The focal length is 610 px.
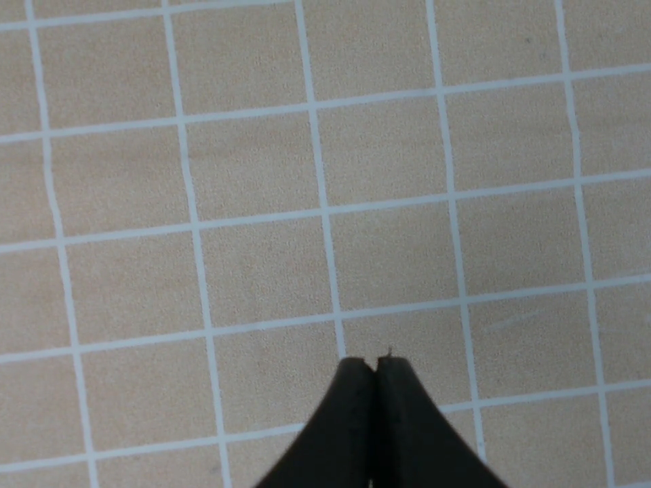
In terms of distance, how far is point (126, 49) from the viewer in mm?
226

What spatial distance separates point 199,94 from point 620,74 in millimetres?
155

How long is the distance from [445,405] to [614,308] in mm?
74

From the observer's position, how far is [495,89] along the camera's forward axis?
0.737 feet

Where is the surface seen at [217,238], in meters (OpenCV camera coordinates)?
(-0.039, -0.002, 0.226)

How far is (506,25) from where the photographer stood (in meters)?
0.22

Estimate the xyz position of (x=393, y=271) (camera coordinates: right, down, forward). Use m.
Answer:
(0.025, 0.010, 0.225)

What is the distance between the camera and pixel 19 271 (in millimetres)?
226

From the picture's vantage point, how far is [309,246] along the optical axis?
0.740 ft

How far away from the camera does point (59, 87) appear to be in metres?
0.23

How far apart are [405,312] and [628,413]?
0.305ft

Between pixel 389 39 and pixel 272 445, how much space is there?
0.15m

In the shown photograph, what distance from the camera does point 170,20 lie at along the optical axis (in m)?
0.23

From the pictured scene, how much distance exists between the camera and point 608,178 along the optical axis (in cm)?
22.4

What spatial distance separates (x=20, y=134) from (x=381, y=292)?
141 mm

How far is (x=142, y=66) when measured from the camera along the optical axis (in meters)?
0.23

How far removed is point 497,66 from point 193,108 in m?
0.11

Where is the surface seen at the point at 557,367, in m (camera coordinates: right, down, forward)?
(0.087, 0.046, 0.225)
